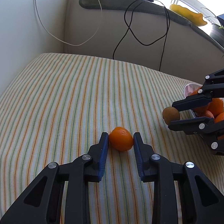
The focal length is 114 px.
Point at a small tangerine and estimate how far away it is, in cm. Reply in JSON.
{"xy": [121, 140], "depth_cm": 11.1}
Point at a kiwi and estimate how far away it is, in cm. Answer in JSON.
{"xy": [171, 115], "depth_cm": 13.9}
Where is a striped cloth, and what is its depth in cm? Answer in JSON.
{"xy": [58, 103], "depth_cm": 13.8}
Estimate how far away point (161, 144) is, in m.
0.137
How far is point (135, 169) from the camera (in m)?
0.108
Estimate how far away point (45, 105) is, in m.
0.129
